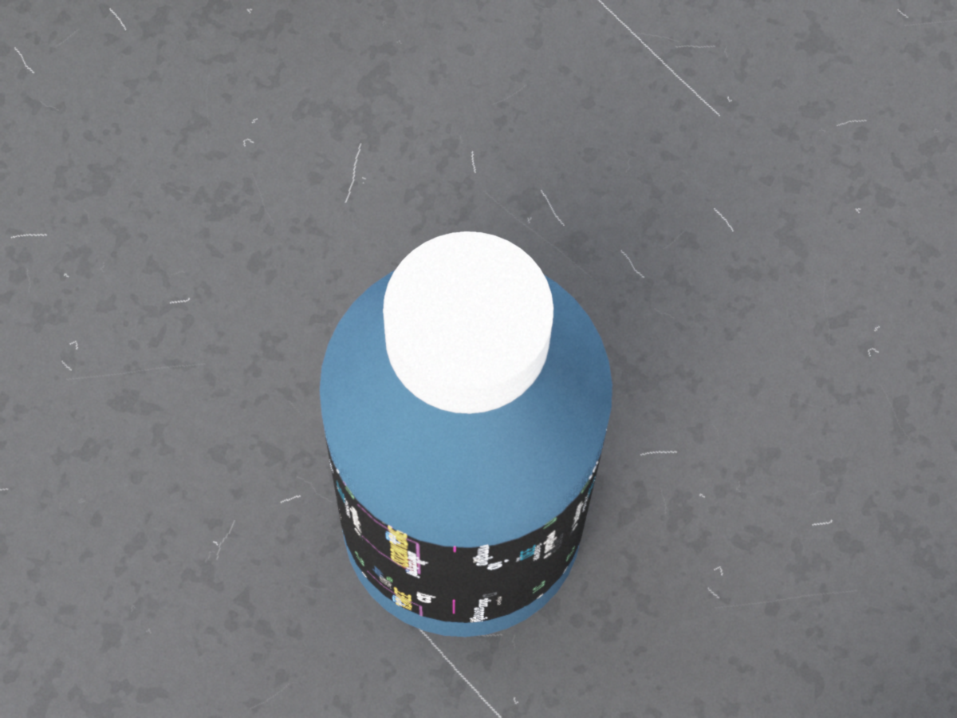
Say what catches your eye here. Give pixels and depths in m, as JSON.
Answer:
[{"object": "bottle", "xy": [464, 434], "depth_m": 0.373}]

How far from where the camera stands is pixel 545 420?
1.244 ft

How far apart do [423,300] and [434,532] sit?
0.055 m

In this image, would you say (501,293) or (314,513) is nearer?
(501,293)

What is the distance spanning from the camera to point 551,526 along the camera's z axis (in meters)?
0.409

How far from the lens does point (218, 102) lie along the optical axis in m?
0.525

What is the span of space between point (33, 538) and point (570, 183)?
0.528 feet

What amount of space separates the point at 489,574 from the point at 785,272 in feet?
0.439

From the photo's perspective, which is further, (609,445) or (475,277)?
(609,445)

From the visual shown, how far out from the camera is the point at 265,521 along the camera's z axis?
486mm

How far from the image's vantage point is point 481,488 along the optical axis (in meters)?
0.382

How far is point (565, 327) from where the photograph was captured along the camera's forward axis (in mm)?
387

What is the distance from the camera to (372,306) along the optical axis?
392 millimetres

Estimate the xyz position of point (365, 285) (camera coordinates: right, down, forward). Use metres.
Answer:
(-0.028, -0.019, 0.508)

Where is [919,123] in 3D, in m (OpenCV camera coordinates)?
(0.115, -0.061, 0.526)

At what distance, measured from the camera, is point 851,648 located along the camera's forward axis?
18.79 inches

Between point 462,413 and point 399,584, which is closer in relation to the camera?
point 462,413
